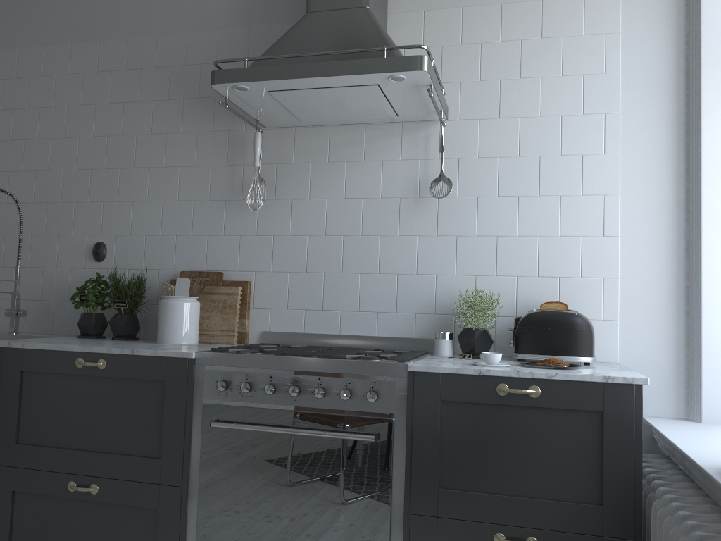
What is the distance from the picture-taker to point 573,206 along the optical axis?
2.54 m

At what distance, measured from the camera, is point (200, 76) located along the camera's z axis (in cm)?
302

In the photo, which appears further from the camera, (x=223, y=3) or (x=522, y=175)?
(x=223, y=3)

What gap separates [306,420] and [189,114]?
1679 millimetres

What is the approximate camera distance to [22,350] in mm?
2428

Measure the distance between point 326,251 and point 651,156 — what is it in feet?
4.58

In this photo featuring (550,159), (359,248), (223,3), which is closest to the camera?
(550,159)

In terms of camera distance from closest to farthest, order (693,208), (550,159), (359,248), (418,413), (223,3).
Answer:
(418,413), (693,208), (550,159), (359,248), (223,3)

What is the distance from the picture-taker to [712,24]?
2.37m

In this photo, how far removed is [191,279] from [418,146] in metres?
1.20

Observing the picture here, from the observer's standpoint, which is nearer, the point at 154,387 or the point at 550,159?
the point at 154,387

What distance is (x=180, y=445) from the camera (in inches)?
87.7

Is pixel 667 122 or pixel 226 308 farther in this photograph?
pixel 226 308

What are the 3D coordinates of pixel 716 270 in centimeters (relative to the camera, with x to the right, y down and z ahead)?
(132, 0, 231)

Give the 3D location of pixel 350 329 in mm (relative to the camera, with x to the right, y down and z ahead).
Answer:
(-42, 258, 2736)

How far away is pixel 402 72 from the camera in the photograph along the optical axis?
7.16 ft

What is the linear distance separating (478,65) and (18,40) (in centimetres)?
243

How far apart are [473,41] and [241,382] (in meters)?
1.72

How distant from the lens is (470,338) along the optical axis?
2.42 meters

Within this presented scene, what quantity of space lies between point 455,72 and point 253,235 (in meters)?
1.16

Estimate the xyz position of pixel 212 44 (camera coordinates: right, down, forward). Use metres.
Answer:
(-0.72, -1.09, 3.02)

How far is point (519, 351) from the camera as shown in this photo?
92.4 inches

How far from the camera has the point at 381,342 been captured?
2.68 meters
